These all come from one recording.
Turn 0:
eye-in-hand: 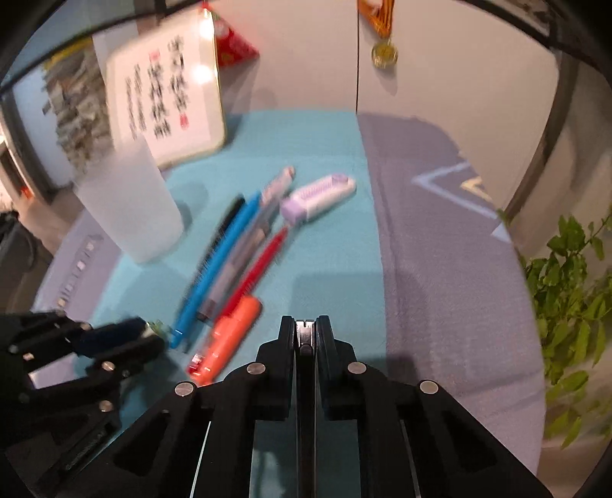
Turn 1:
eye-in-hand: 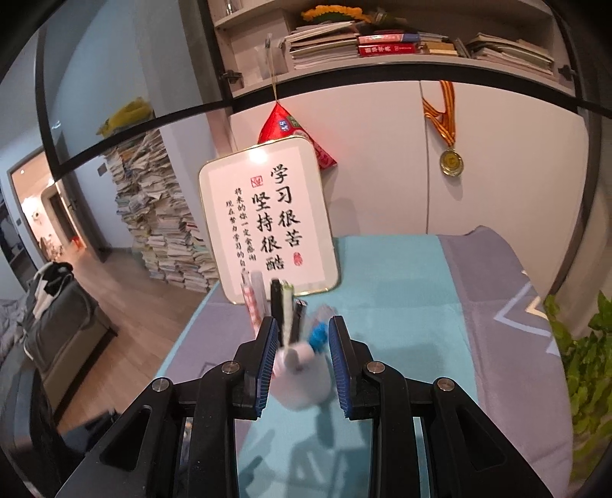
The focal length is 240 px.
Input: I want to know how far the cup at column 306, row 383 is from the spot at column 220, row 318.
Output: 21.9 cm.
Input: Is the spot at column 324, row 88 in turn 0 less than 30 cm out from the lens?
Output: No.
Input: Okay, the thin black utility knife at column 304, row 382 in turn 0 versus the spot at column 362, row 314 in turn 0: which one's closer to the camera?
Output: The thin black utility knife at column 304, row 382 in turn 0.
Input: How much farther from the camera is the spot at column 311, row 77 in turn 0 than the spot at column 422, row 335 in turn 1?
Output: 17.3 cm.
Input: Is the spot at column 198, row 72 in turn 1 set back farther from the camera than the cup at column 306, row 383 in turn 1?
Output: Yes.
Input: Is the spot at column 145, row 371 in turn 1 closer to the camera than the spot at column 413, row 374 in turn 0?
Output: No.
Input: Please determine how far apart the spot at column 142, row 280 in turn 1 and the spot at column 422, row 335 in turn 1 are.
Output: 197.8 cm.
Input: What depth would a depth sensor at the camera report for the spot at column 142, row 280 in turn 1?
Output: 158.9 cm.
